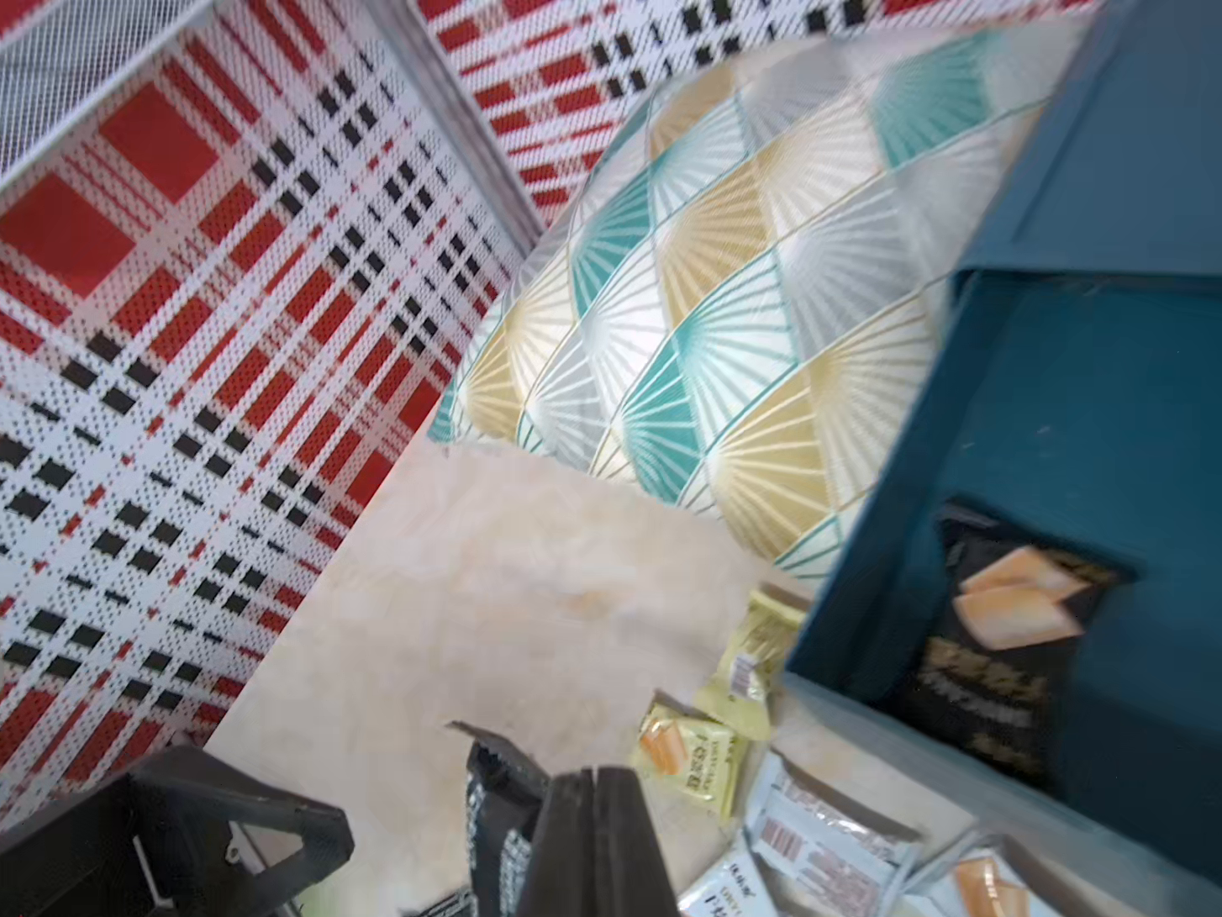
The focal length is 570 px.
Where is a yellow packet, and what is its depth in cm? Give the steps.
Pixel: (730, 698)
Endpoints: (728, 725), (796, 600)
Span in pixels = √((796 − 728)² + (725 − 600)²) = 142 px
Real span ≈ 8.4 cm
Depth = focal length × real span ÷ span in pixels = 570 × 8.4 ÷ 142 = 33.7 cm
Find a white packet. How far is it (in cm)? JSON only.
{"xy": [848, 863], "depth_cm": 28.2}
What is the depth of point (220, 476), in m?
0.61
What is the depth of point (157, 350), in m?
0.55
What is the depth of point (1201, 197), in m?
0.15
